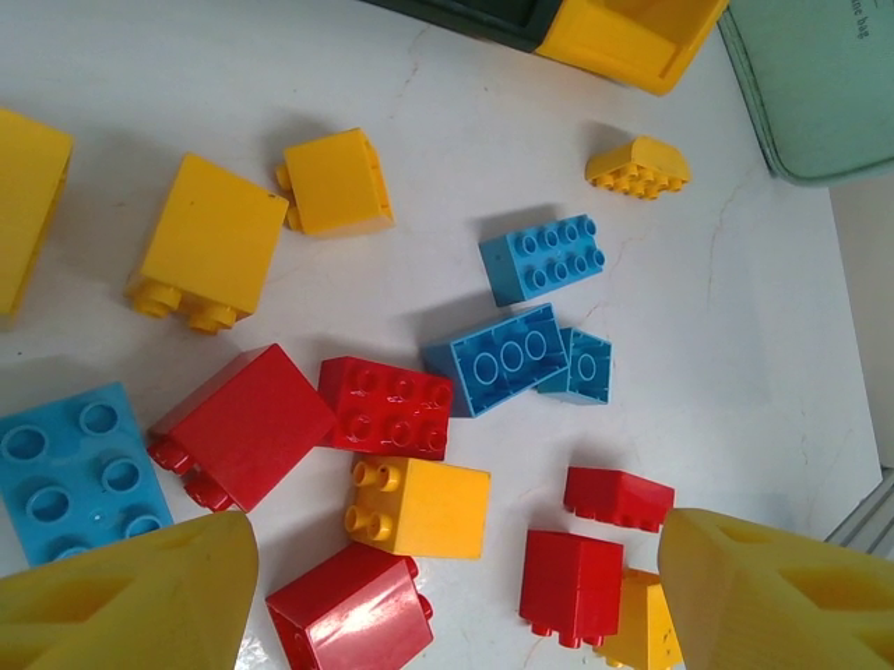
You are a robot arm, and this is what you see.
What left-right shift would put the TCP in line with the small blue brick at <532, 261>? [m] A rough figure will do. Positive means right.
0.04

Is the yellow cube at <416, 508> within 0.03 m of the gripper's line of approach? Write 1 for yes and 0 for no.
0

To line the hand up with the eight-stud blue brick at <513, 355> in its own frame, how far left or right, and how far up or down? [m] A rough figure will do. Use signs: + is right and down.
[0.03, 0.04]

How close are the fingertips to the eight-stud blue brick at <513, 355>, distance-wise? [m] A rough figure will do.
0.15

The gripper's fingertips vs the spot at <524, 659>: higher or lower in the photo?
higher

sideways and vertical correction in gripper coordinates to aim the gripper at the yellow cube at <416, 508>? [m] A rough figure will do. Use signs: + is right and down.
[-0.01, 0.06]

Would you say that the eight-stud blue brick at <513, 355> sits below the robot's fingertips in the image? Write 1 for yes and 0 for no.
0

